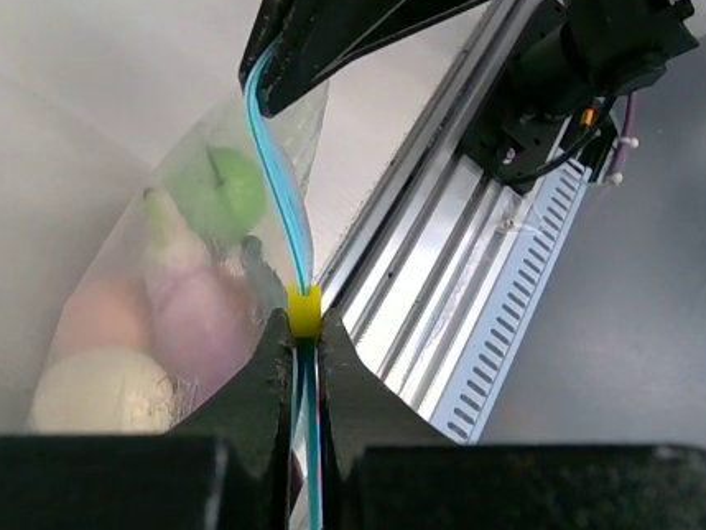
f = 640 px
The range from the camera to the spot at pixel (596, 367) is 51.6 centimeters.
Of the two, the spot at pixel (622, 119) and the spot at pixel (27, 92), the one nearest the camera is the spot at pixel (27, 92).
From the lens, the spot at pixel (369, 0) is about 15.9 centimeters away.
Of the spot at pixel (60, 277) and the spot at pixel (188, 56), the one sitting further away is the spot at pixel (188, 56).
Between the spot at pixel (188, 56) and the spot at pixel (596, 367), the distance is 38.5 centimeters.
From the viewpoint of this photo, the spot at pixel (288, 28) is 15.0 centimeters away.
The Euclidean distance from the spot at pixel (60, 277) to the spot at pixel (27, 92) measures 11.6 centimeters.
